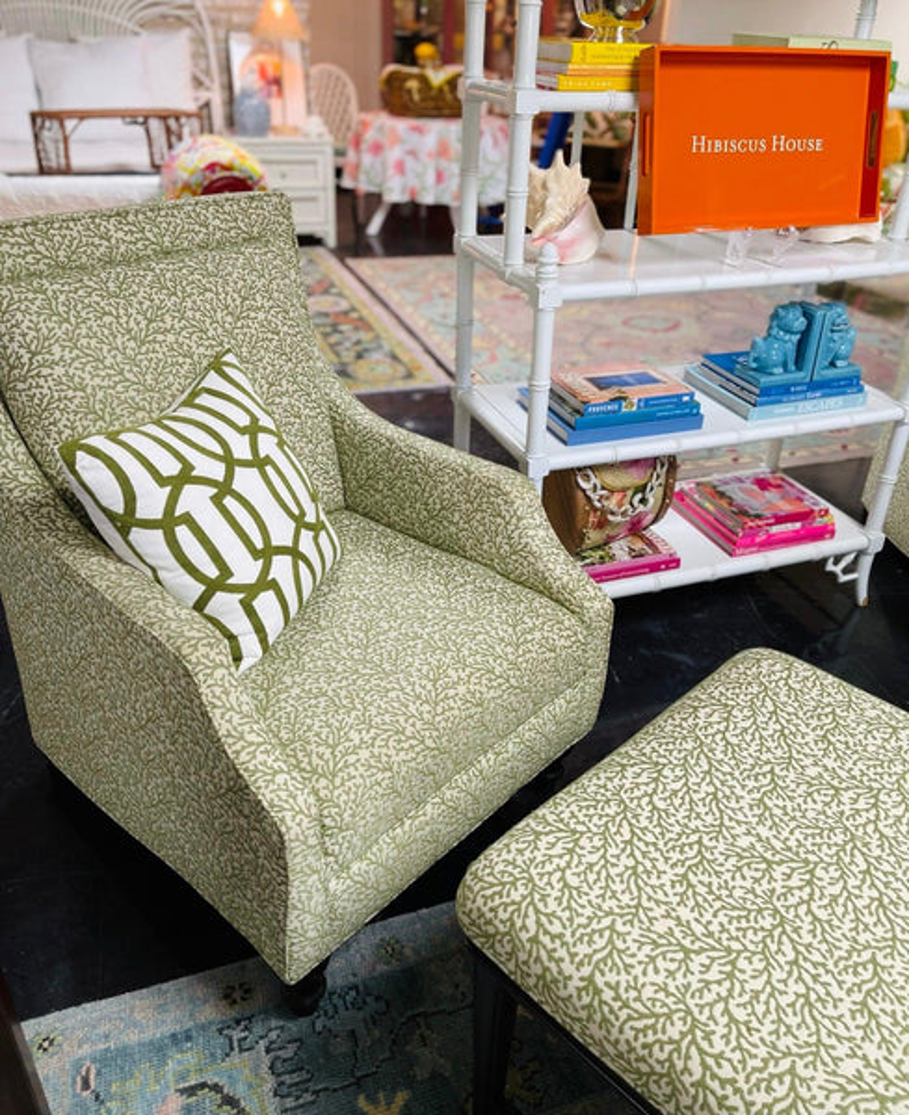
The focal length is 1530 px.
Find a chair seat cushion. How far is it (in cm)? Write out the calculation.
Pixel: (413, 682)
Edges: (294, 757), (551, 601)
Size in the image = √((551 - 294)² + (757 - 601)²) = 301 px
Physical size ≈ 48.1 cm
Depth = focal length · physical size / size in the image = 1530 · 48.1 / 301 = 244.5 cm
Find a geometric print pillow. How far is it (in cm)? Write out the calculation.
Pixel: (212, 510)
Edges: (142, 428), (298, 610)
Size in the image = √((298 - 142)² + (610 - 428)²) = 240 px
Physical size ≈ 37.7 cm
Depth = focal length · physical size / size in the image = 1530 · 37.7 / 240 = 240.3 cm
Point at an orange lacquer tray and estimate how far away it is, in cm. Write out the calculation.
Pixel: (759, 136)
Edges: (640, 147), (880, 127)
Size in the image = √((880 - 640)² + (147 - 127)²) = 241 px
Physical size ≈ 45.4 cm
Depth = focal length · physical size / size in the image = 1530 · 45.4 / 241 = 288.2 cm
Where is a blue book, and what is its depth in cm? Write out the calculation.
Pixel: (612, 415)
Edges: (517, 400), (698, 413)
Size in the image = √((698 - 517)² + (413 - 400)²) = 181 px
Physical size ≈ 35.7 cm
Depth = focal length · physical size / size in the image = 1530 · 35.7 / 181 = 301.8 cm
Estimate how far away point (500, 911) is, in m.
2.104
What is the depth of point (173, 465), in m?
2.369
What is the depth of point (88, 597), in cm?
231.9
